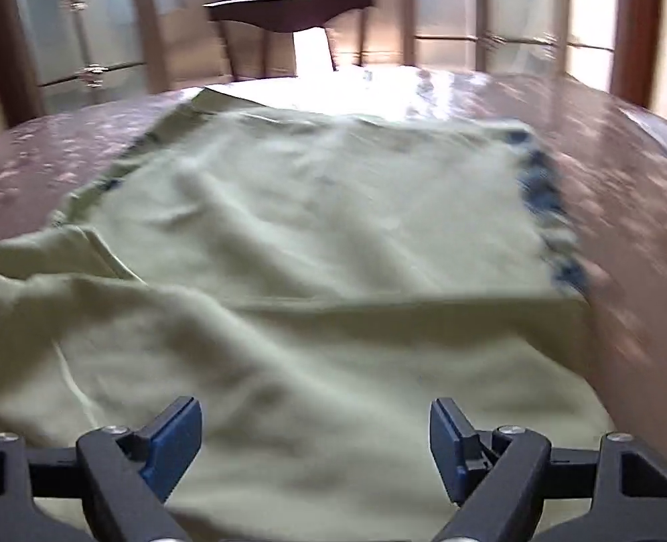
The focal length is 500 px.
Operator: Tell me the distance from the camera to the spot at pixel (425, 78). [millimeters]
Robot: 758
Operator: Check: the spot at pixel (108, 32) nearer than 1000 mm to camera? Write 1 for yes and 0 for no.
Robot: 0
Operator: I'm checking: the spot at pixel (65, 104) further than 4900 mm from the camera? Write 1 for yes and 0 for no.
Robot: 0
Operator: the spot at pixel (588, 185) or the spot at pixel (130, 139) nearer to camera
Robot: spot at pixel (588, 185)
